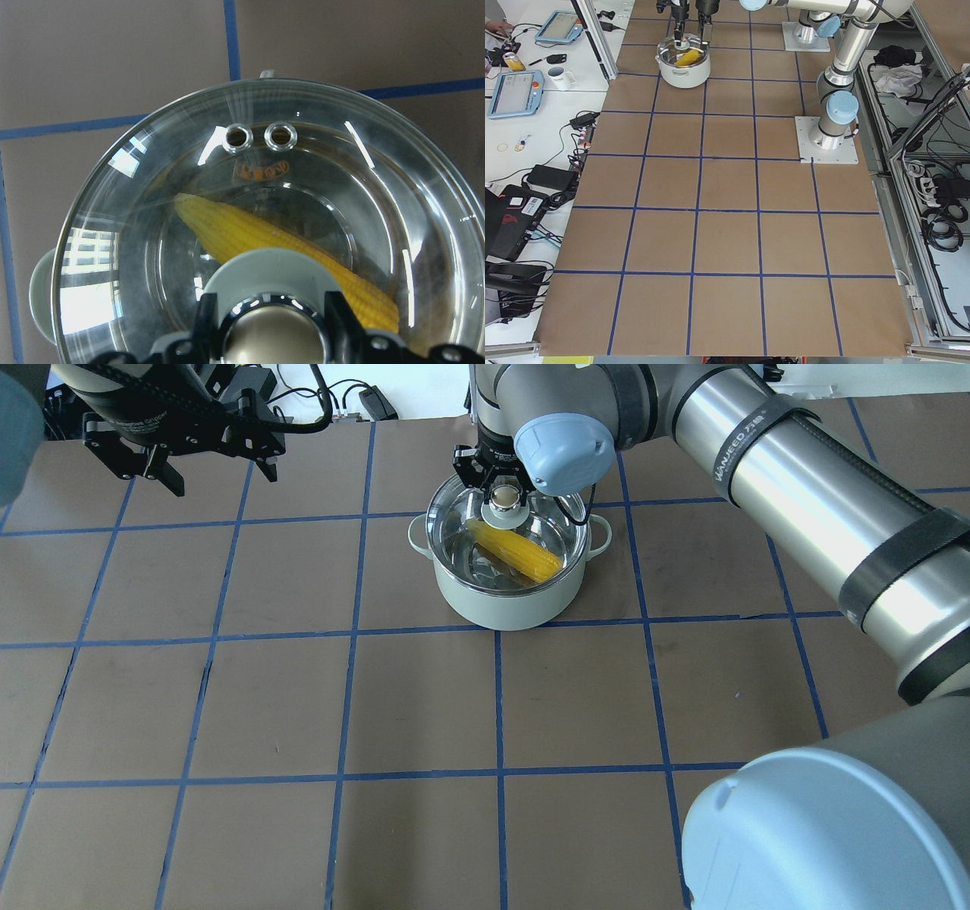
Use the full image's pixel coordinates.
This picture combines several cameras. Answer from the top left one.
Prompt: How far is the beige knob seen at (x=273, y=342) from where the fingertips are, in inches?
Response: 1.2 inches.

